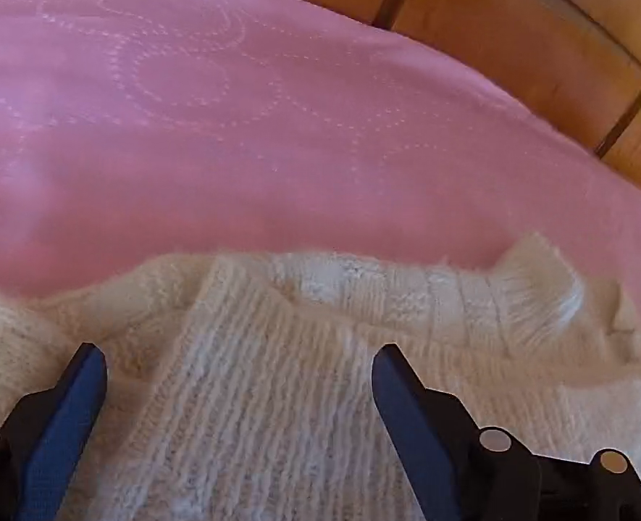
In this image, the depth of the cream sweater at (x=277, y=443) is roughly 11.5 centimeters.
The spot at (x=158, y=219) has a depth from the camera of 17.1 centimeters.
From the viewpoint of this photo, the spot at (x=28, y=182) is 15.3 centimeters away.
The distance between the lens and the spot at (x=424, y=74) is 36.0 centimeters.
